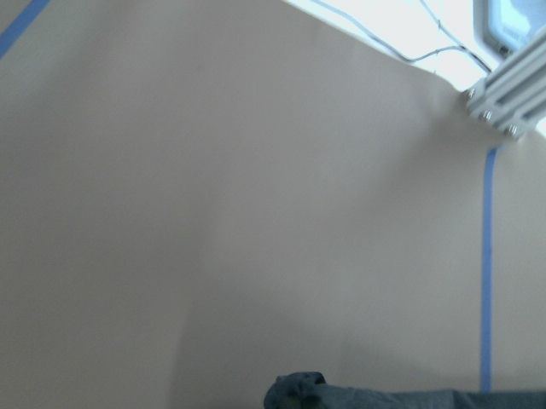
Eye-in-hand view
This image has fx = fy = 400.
Nearer to camera: the spot at (230, 21), or the spot at (74, 262)?
Answer:
The spot at (74, 262)
whats closer to the camera the spot at (525, 144) or the spot at (310, 354)
Answer:
The spot at (310, 354)
does the spot at (89, 309) exceed 30 centimetres in distance from the camera
Answer yes or no.
Answer:
No
What's the camera's distance to the spot at (34, 77)?
Answer:
26.2 centimetres
